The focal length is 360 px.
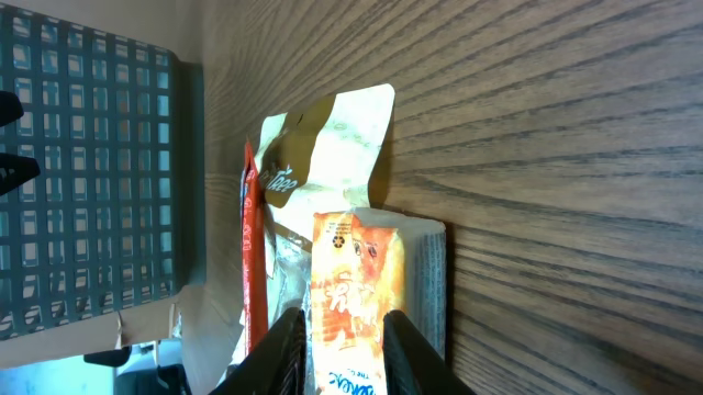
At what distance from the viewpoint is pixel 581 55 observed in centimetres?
8.7

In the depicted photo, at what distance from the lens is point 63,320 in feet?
1.346

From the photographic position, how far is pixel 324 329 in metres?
0.128

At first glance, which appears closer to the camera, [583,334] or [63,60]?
[583,334]

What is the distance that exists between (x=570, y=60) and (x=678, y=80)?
2.3cm

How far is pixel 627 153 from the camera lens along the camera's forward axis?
0.260 ft

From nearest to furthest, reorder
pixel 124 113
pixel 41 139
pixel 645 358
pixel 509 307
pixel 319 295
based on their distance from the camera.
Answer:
pixel 645 358
pixel 509 307
pixel 319 295
pixel 41 139
pixel 124 113

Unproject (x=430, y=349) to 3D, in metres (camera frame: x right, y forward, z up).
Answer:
(0.016, 0.069, -0.030)

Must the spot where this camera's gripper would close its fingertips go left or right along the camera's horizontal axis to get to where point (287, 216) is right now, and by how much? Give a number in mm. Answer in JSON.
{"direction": "left", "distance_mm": 29}

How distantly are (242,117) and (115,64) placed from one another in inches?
8.68

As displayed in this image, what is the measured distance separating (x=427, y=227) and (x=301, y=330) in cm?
5.5

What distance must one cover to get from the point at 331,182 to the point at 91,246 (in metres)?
0.402

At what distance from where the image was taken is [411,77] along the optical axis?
13.9 cm

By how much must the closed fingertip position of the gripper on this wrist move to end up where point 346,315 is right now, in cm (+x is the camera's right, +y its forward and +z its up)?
(-0.1, 2.7, -0.6)

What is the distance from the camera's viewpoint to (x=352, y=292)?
0.399 feet

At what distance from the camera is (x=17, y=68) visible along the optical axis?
37.5cm

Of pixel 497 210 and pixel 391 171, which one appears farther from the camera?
pixel 391 171

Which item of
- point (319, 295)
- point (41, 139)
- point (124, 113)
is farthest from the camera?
point (124, 113)

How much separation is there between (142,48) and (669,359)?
0.544m

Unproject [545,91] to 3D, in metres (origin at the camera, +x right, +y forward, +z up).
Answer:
(0.053, 0.095, 0.028)

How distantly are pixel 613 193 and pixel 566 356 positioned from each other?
0.142ft

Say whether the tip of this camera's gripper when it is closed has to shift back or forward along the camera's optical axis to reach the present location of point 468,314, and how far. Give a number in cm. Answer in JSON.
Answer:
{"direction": "forward", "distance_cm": 2.3}

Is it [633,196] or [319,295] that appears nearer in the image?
[633,196]

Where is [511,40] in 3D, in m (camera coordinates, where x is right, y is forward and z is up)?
(0.047, 0.103, 0.045)

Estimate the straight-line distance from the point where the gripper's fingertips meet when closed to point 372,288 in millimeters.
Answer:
22

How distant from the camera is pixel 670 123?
0.239 ft

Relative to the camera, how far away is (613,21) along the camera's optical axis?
8.1 cm
